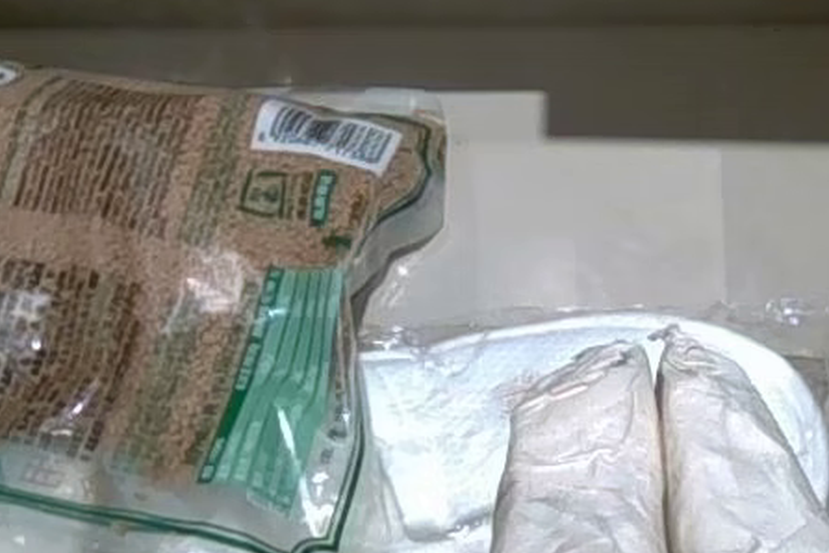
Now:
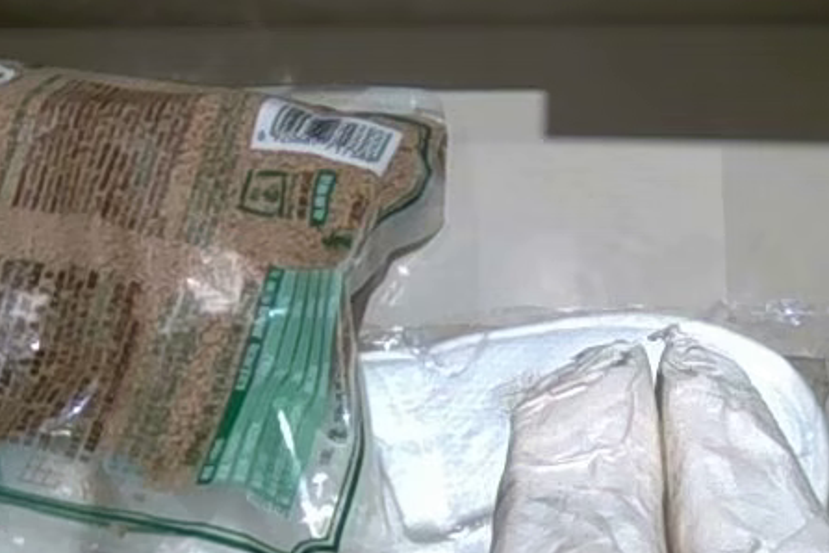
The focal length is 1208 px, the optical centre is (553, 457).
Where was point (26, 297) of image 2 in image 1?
[28, 297]
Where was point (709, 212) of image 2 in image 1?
[707, 212]
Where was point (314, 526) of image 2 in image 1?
[314, 525]
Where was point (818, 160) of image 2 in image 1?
[817, 160]
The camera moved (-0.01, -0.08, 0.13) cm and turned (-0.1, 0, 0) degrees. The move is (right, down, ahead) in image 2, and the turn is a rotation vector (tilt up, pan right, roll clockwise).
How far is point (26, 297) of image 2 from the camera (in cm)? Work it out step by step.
Match in image 1: (28, 297)
Lens distortion: small
With the camera's turn undone = (28, 297) rotated by (0.1, 0, 0) degrees = (28, 295)
Shift in x = 28 - 26 = 2 px, too small to triangulate
Depth by eye ≈ 42.3 cm
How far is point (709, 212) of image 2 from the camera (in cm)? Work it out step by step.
Match in image 1: (707, 212)
Lens distortion: small
With the camera's turn undone = (707, 212) rotated by (0.1, 0, 0) degrees = (707, 210)
Shift in x = 707 - 709 = -2 px, too small to triangulate
Depth by eye ≈ 49.1 cm
